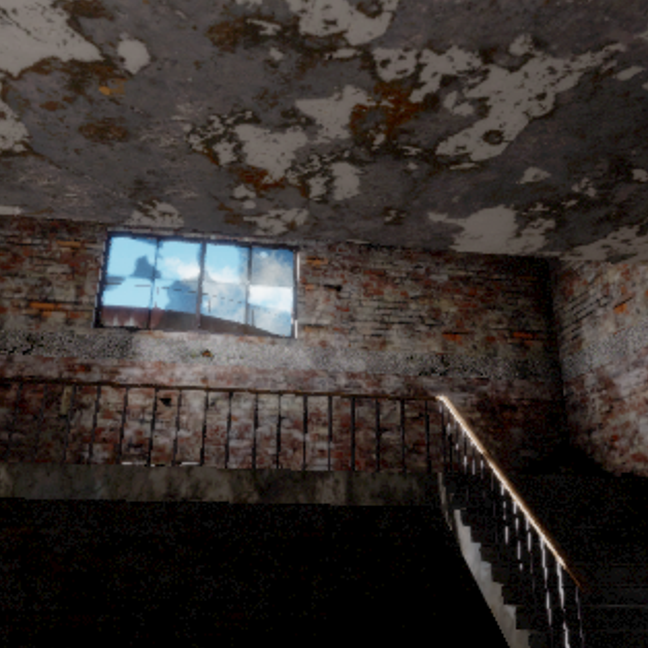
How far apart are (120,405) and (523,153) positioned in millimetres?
6059

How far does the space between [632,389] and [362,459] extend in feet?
10.8

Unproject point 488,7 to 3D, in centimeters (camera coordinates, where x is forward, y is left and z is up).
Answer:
(261, -67, 131)

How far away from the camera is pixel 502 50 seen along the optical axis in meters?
2.85

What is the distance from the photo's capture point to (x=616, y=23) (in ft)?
8.81

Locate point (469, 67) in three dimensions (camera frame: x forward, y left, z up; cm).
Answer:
(296, -67, 120)

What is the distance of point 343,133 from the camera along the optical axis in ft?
11.4

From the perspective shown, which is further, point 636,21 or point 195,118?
point 195,118

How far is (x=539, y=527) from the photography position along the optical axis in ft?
16.2

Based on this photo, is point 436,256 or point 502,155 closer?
point 502,155

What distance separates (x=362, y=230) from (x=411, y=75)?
1.70 meters

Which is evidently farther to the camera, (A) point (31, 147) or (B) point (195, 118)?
(A) point (31, 147)

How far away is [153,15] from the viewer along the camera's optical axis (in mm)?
2678

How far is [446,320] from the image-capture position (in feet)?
30.1

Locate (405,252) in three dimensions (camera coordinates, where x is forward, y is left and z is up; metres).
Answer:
(9.38, -1.17, 1.06)

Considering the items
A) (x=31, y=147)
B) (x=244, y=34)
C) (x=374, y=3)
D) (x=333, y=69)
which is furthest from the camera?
(x=31, y=147)

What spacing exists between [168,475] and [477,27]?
509cm

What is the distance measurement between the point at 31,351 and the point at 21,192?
4.44 metres

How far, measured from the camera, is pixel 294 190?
13.5 feet

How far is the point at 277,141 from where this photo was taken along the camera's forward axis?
3.57 meters

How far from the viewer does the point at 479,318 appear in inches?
365

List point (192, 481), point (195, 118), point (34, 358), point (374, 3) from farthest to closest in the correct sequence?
1. point (34, 358)
2. point (192, 481)
3. point (195, 118)
4. point (374, 3)

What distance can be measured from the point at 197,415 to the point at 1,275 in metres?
3.07
